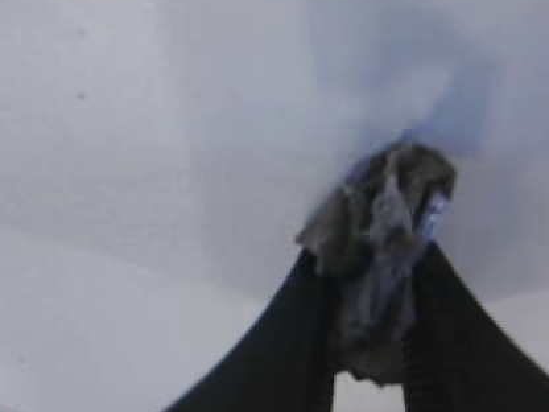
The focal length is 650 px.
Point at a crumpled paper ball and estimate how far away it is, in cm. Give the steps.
Pixel: (382, 230)
Opposite edges: (334, 359), (395, 142)
Apparent size = √((395 − 334)² + (359 − 142)²) = 225 px
Physical size ≈ 3.5 cm
Distance = focal length × physical size / apparent size = 650 × 3.5 / 225 = 10.1 cm
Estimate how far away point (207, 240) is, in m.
0.117
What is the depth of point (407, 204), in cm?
10.1
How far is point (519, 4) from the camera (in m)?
0.090
